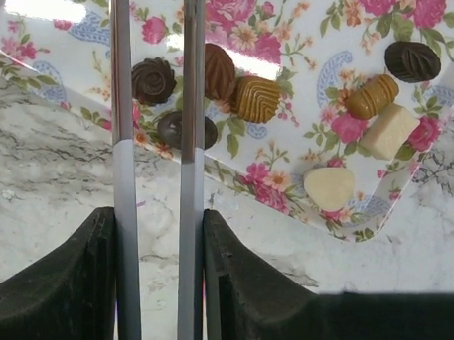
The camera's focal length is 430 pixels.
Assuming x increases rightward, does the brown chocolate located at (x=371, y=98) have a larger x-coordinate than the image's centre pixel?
yes

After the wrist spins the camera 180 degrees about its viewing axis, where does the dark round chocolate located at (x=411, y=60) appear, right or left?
left

